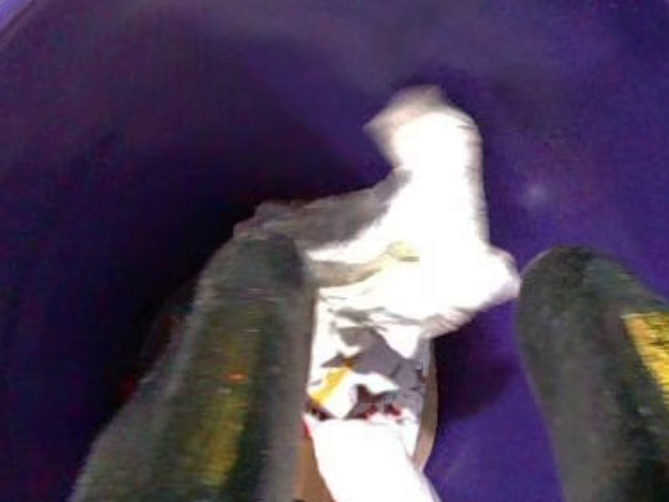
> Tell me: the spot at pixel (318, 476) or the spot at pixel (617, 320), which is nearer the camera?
The spot at pixel (617, 320).
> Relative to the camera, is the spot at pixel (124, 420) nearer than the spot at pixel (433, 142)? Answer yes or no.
Yes.
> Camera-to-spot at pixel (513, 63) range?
Roughly 10.9 inches.
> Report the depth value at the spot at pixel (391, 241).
Roughly 11.1 inches.
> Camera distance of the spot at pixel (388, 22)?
Roughly 10.6 inches.
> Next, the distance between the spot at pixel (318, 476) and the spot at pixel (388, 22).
Roughly 9.8 inches.
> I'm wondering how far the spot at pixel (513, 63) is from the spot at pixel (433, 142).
Roughly 1.9 inches.
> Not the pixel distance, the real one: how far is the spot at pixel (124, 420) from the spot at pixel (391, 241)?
Roughly 8.6 inches.
